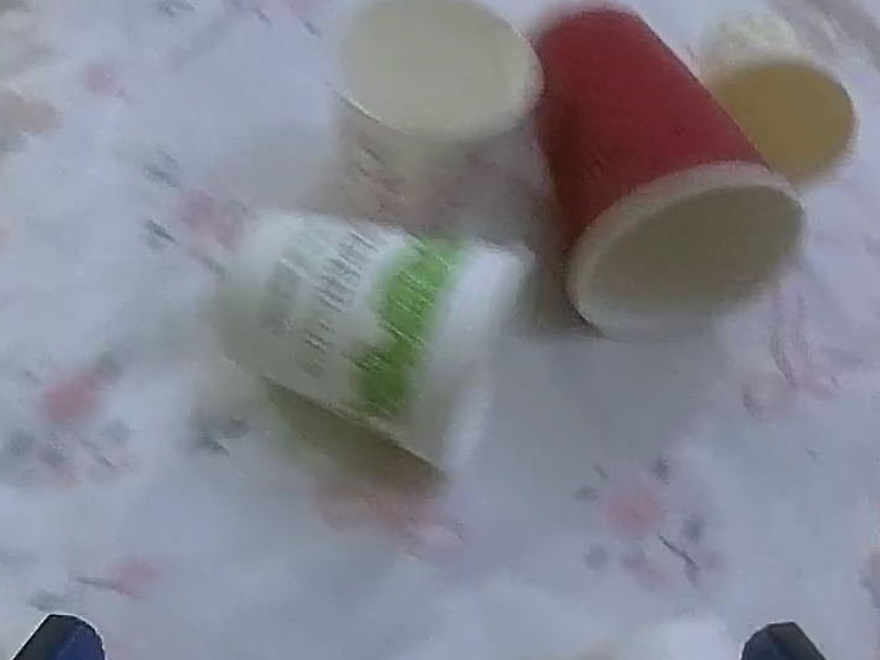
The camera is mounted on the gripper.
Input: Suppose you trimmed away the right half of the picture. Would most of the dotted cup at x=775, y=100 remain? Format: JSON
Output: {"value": "no"}
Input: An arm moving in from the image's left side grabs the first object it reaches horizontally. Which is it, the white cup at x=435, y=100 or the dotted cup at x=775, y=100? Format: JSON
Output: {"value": "the white cup"}
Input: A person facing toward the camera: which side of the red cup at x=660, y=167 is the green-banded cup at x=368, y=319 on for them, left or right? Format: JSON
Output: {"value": "right"}
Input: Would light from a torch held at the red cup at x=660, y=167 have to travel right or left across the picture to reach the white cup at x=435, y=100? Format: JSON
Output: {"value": "left"}
